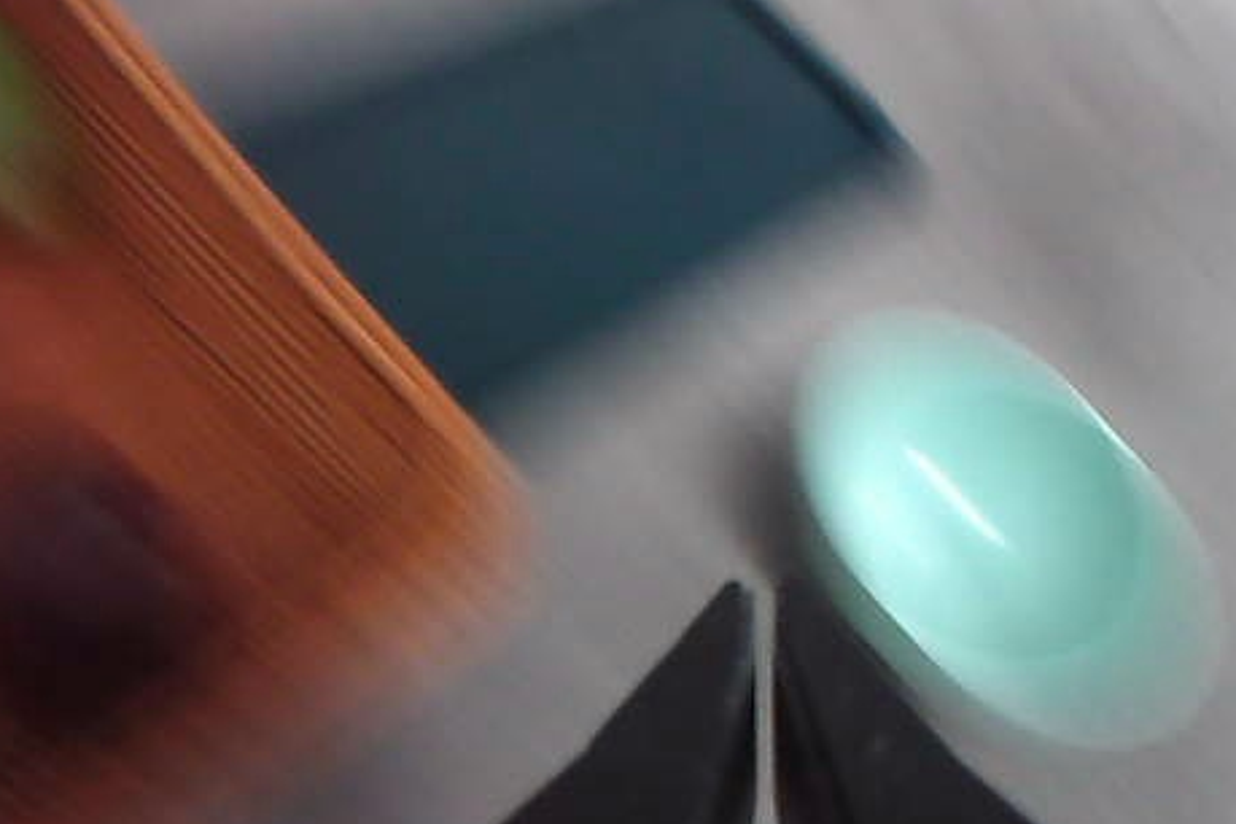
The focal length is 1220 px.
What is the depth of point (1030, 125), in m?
0.607
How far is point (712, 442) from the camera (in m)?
0.440
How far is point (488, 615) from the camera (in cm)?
37.8
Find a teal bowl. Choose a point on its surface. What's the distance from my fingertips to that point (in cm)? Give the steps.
Where the fingertips would meet: pixel (776, 616), depth: about 12.3 cm
Teal bowl: pixel (976, 496), depth: about 45.1 cm
Forward = object depth - fingertip depth = 45.1 - 12.3 = 32.8 cm
Right of the fingertips: about 7.6 cm
Down from the fingertips: about 3.5 cm
Straight-line distance = sqrt(forward^2 + right^2 + down^2) = sqrt(32.8^2 + 7.6^2 + 3.5^2) = 33.9 cm
